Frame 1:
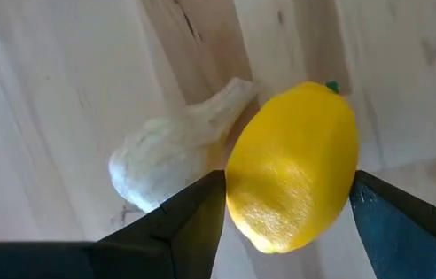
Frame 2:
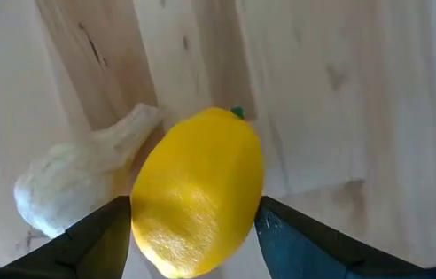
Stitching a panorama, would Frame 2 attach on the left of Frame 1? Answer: no
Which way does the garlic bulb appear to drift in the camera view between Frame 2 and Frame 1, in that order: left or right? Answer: right
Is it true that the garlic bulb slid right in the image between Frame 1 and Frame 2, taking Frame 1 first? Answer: no
